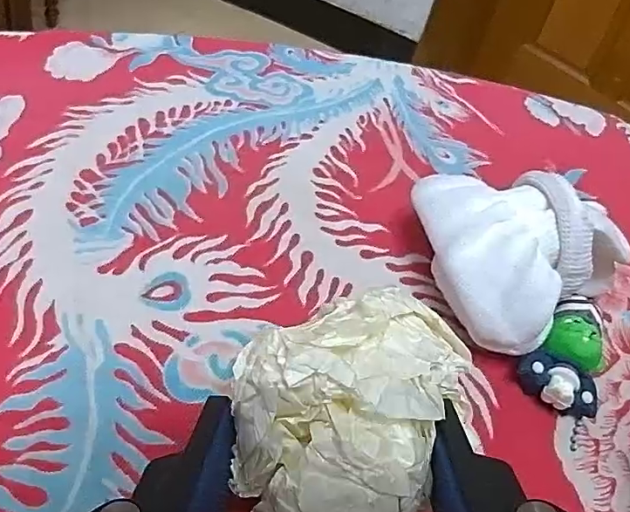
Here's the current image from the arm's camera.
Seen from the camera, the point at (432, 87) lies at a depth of eleven inches.
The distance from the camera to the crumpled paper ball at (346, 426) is four inches.
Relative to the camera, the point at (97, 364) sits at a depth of six inches.
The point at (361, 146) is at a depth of nine inches.
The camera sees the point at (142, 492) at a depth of three inches.
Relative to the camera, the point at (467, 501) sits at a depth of three inches.
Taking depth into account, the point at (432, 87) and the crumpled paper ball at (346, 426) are nine inches apart.
